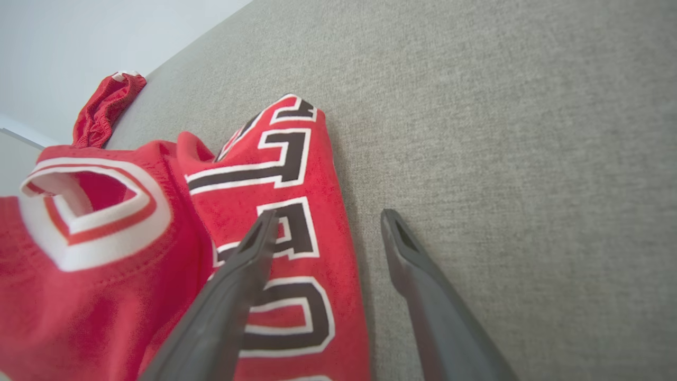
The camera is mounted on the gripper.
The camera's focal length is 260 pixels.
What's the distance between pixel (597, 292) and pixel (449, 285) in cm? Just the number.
3.5
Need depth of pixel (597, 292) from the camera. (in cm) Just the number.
6.2
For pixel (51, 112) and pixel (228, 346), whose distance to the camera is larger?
pixel (51, 112)
